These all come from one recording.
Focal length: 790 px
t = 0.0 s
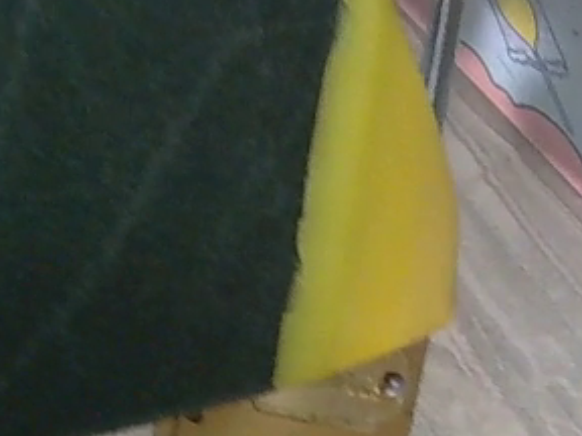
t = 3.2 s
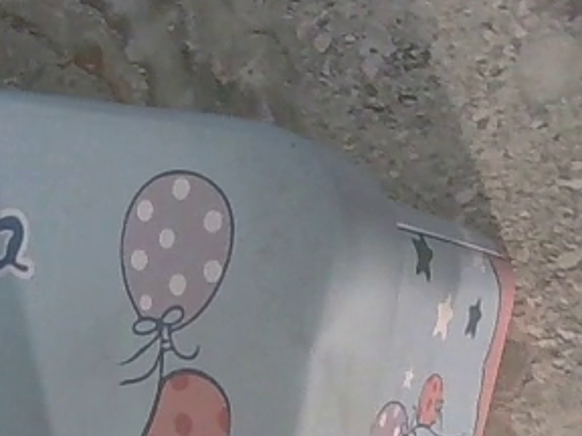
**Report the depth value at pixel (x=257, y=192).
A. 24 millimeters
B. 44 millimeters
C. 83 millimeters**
C

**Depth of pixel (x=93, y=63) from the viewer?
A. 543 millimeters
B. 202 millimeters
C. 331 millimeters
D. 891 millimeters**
B

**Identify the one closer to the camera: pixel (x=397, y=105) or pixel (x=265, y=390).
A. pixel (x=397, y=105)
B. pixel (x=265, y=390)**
B

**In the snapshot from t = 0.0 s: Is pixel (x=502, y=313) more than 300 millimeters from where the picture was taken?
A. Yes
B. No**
B

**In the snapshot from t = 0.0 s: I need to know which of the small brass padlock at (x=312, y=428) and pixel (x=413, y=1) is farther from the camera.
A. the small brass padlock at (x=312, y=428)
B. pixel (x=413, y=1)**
B

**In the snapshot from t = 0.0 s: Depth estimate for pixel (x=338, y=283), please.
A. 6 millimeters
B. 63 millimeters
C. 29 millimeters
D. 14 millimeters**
B

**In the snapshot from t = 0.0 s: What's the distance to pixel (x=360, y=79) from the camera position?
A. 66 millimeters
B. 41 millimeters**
A

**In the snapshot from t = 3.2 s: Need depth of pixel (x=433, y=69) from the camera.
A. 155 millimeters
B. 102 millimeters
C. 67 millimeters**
A

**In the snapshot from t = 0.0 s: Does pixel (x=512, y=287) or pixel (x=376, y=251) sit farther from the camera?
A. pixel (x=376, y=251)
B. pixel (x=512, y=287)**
B

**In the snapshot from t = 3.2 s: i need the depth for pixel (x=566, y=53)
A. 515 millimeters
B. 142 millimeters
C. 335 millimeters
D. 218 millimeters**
B

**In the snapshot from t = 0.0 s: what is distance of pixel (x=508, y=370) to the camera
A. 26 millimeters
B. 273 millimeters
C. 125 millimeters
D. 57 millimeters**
C

